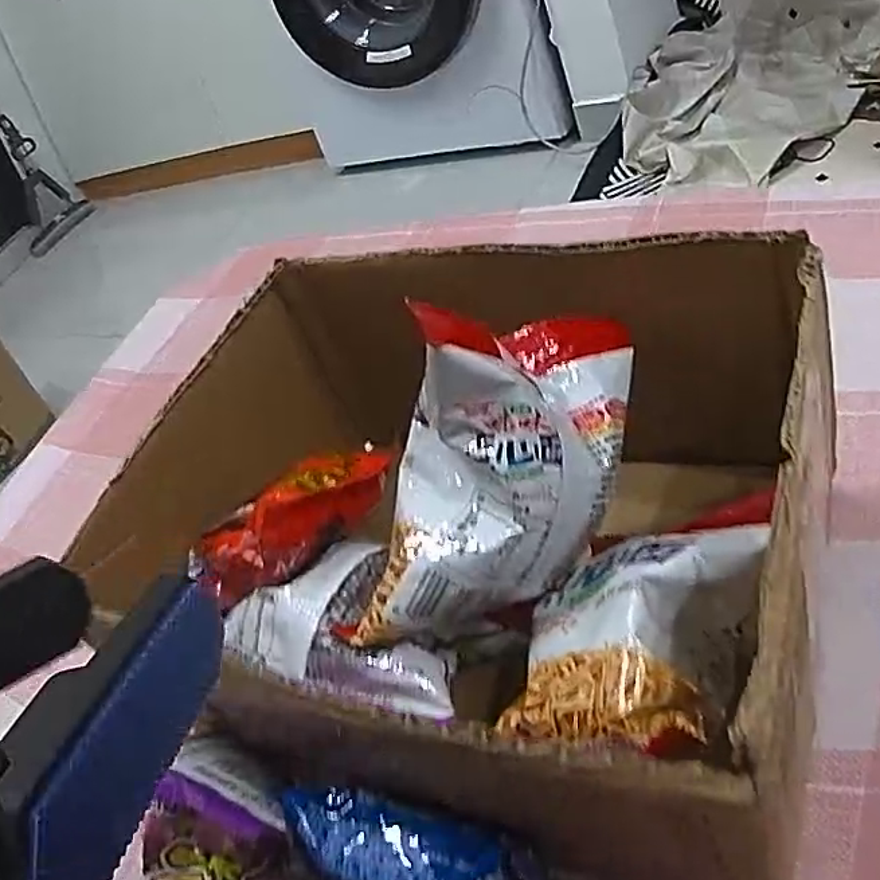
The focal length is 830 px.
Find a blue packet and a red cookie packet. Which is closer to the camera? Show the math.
Blue packet: pixel (409, 852), depth ~ 17.5 cm
Red cookie packet: pixel (288, 516), depth ~ 24.3 cm
Depths: 17.5 < 24.3
Closer to the camera: blue packet
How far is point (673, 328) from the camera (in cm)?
27.3
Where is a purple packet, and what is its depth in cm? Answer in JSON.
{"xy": [207, 852], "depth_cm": 18.7}
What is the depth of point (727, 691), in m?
0.194
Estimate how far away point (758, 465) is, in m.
0.307
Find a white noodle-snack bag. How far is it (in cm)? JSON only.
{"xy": [509, 462], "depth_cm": 21.3}
